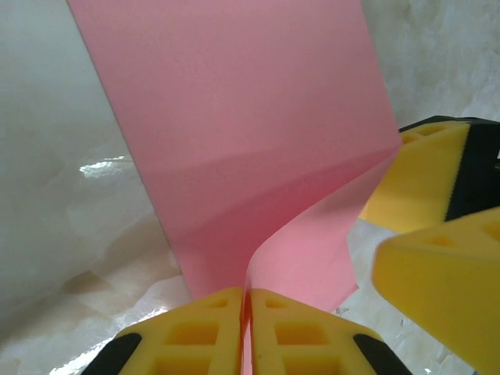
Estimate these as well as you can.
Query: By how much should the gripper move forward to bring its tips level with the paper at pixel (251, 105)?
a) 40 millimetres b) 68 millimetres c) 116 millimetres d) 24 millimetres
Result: b
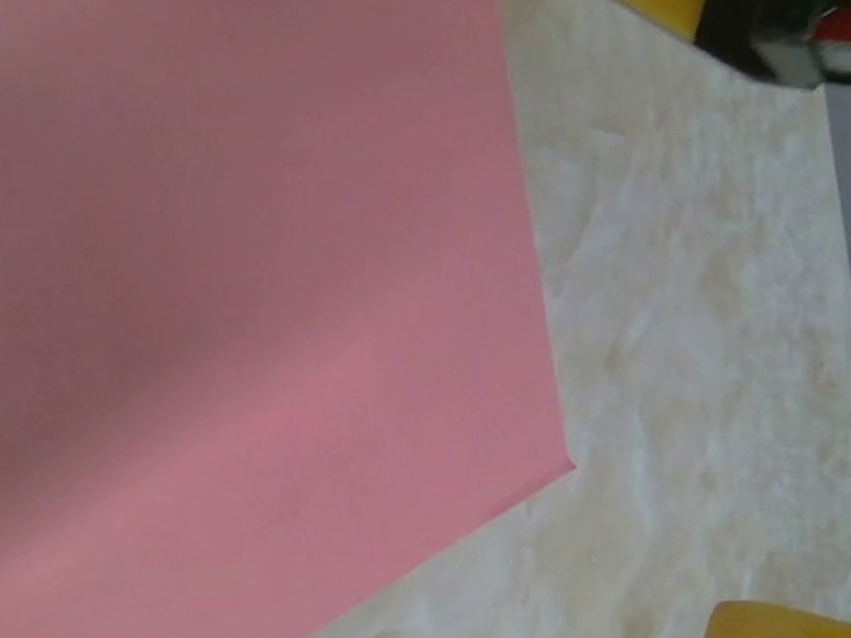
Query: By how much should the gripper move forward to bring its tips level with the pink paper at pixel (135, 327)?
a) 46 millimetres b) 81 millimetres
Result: a
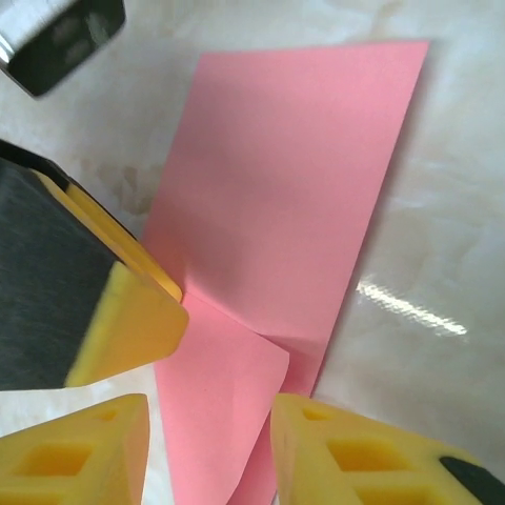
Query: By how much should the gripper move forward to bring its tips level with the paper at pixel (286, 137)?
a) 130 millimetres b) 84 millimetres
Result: b
